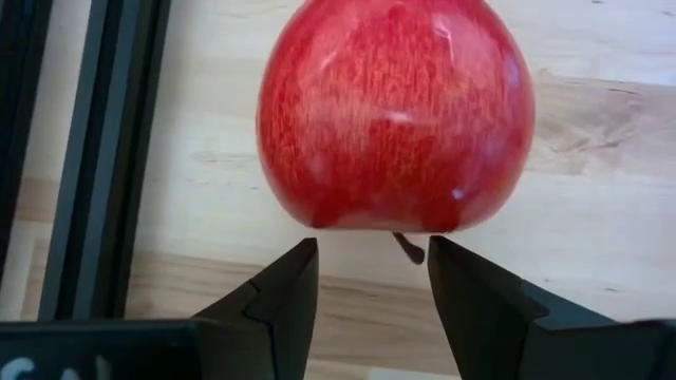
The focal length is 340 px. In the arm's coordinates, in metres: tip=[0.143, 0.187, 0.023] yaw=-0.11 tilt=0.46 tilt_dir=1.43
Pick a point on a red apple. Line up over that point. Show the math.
Red apple: pixel (395, 117)
Where the gripper would land: (364, 247)
Gap right in the picture ≈ 0.001 m
Gap up in the picture ≈ 0.032 m
Picture right, in the arm's axes = (cos(yaw), sin(yaw)) = (cos(-0.11), sin(-0.11)) = (0.994, -0.110)
Picture up, in the arm's axes = (-sin(yaw), cos(yaw)) = (0.110, 0.994)
Move = gap right * picture right + gap up * picture up = 0.001 * (0.994, -0.110) + 0.032 * (0.110, 0.994) = (0.005, 0.032) m
Goal = tip + move = (0.143, 0.187) + (0.005, 0.032) = (0.148, 0.219) m
Length of the move = sqrt(0.005^2 + 0.032^2) = 0.032 m
Lined up already (within 0.02 m)? 0.032 >= 0.02, so no
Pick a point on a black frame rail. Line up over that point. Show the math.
Black frame rail: pixel (86, 285)
Where the gripper would land: (364, 247)
Gap right in the picture ≈ -0.106 m
Gap up in the picture ≈ -0.013 m
Picture right, in the arm's axes = (cos(yaw), sin(yaw)) = (cos(-0.11), sin(-0.11)) = (0.994, -0.110)
Picture up, in the arm's axes = (-sin(yaw), cos(yaw)) = (0.110, 0.994)
Move = gap right * picture right + gap up * picture up = -0.106 * (0.994, -0.110) + (-0.013) * (0.110, 0.994) = (-0.107, -0.001) m
Goal = tip + move = (0.143, 0.187) + (-0.107, -0.001) = (0.036, 0.186) m
Length of the move = sqrt((-0.107)^2 + (-0.001)^2) = 0.107 m
Lined up already (within 0.02 m)? 0.107 >= 0.02, so no
